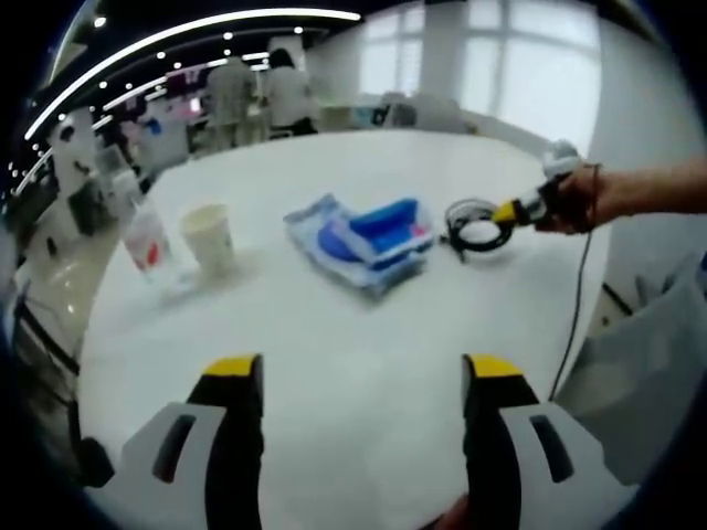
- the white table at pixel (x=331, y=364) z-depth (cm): 20.4
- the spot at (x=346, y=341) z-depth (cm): 22.5
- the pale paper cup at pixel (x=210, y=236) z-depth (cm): 23.9
